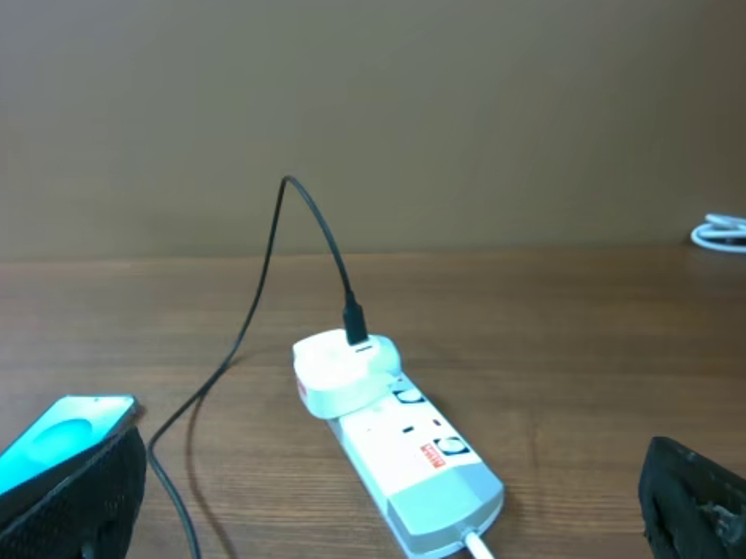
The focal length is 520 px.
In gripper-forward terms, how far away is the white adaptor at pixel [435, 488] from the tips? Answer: About 14 centimeters.
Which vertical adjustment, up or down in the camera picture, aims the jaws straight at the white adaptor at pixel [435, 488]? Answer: Down.
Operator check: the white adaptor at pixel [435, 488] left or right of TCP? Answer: Right.
